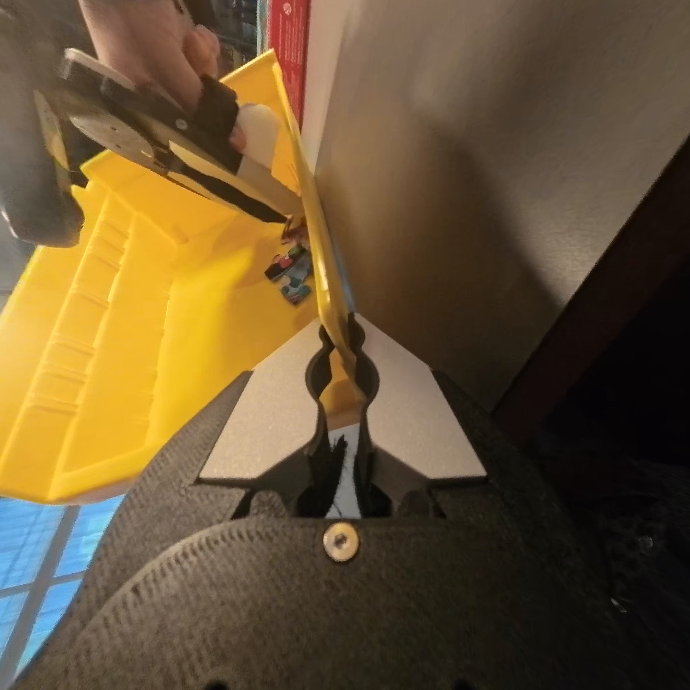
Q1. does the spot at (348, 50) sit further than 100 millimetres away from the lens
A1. Yes.

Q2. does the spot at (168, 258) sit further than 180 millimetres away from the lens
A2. Yes.

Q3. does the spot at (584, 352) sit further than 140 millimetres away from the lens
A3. No.

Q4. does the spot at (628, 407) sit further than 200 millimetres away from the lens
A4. No.

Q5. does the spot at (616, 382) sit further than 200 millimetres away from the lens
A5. No.

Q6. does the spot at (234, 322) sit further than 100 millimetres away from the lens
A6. Yes.

